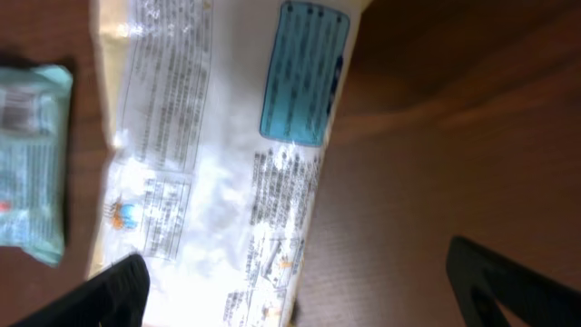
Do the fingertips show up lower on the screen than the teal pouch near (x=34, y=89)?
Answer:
yes
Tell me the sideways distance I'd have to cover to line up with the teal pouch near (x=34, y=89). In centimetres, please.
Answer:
left: 14.7 cm
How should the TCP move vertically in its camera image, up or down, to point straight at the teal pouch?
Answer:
up
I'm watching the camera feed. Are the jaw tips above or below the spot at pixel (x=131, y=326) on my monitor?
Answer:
above
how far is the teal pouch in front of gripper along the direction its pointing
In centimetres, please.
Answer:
around 9.8 cm
